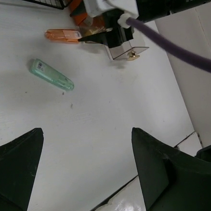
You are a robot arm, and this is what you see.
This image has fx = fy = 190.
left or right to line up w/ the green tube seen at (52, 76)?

left

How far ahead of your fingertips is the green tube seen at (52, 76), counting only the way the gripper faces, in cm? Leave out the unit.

17

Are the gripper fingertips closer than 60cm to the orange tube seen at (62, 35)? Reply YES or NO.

YES

